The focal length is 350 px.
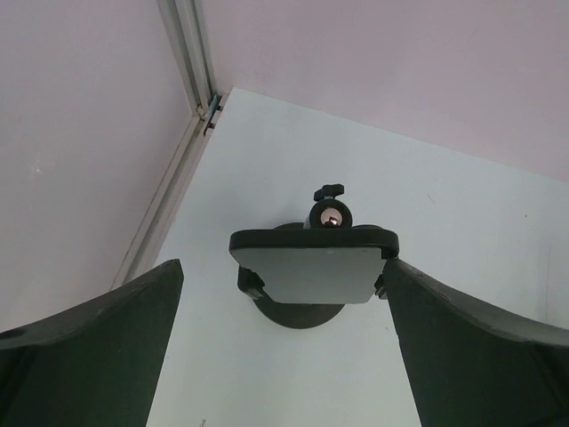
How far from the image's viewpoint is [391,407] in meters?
0.332

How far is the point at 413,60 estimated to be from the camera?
0.336m

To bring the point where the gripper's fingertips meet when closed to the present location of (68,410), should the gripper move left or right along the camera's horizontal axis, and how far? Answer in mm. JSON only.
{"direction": "left", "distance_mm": 45}

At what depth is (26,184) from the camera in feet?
0.808

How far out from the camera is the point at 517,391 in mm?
61

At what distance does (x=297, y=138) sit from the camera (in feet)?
1.402

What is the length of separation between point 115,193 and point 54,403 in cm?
31.5

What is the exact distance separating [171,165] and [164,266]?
0.338 meters

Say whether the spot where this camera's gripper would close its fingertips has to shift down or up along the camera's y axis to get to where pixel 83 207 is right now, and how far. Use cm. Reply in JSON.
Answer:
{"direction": "up", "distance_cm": 2.5}

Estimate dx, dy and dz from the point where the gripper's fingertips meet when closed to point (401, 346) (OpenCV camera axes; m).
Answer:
(0.043, 0.030, -0.023)

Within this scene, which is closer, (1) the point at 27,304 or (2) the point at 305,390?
(1) the point at 27,304

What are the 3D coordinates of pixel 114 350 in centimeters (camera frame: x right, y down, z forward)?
(-4.6, 3.6, 9.1)

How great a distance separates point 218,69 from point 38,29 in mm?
226

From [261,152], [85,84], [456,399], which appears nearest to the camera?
[456,399]

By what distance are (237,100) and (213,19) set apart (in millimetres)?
101

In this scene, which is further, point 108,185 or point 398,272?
point 108,185

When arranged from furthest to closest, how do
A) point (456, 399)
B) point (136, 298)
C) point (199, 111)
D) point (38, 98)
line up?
1. point (199, 111)
2. point (38, 98)
3. point (136, 298)
4. point (456, 399)

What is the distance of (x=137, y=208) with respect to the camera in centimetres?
39.9

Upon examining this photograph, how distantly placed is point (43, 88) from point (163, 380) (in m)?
0.265

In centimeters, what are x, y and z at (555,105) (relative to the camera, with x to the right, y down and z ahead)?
(26.1, -10.8, 33.5)

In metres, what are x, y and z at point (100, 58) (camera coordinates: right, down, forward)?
(-0.154, -0.129, 0.282)

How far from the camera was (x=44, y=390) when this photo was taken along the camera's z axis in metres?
0.066

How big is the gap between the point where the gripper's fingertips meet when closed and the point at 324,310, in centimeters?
21.6

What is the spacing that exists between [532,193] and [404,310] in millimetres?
404

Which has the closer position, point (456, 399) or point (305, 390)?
point (456, 399)

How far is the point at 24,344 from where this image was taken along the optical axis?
2.45 inches

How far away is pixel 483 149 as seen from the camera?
421 mm
